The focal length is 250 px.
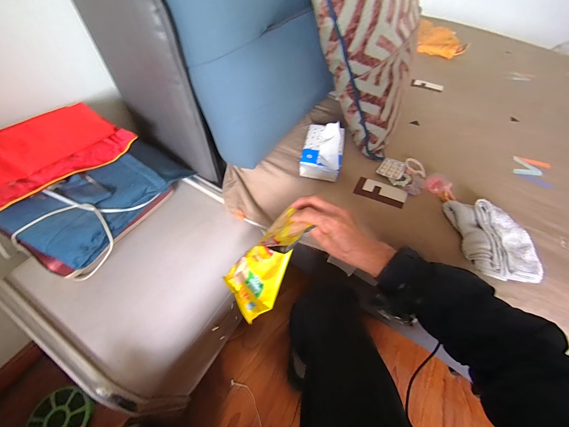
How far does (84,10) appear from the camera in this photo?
1.569 feet

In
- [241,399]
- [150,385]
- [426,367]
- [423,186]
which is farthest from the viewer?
[426,367]

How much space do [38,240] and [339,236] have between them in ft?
1.685

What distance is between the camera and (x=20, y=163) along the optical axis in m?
0.425

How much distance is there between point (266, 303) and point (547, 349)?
361 mm

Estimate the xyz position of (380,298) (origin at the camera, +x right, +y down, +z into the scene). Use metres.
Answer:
(0.155, 0.136, 0.401)

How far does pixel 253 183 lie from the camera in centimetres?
63.9

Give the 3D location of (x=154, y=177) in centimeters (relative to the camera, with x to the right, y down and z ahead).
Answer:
(-28.6, -7.9, 54.8)

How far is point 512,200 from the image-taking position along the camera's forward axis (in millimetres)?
612

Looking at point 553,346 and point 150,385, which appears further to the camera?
point 150,385

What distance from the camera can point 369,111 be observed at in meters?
0.579

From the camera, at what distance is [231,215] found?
1.983 ft

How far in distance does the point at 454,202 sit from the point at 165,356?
0.674 metres

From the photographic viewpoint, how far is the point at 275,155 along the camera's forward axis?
2.112 ft

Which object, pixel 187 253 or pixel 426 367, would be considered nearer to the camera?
pixel 187 253

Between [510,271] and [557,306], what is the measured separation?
10.7 centimetres

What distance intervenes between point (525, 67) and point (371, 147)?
95.2 centimetres

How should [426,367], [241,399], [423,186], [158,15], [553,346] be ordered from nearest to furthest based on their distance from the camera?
[553,346]
[158,15]
[423,186]
[241,399]
[426,367]

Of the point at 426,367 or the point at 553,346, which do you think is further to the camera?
the point at 426,367

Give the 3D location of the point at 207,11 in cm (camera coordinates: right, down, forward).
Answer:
(-13.5, -35.4, 43.7)

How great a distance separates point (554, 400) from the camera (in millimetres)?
282

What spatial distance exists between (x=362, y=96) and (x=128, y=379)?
72.0cm

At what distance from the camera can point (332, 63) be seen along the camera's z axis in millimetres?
547
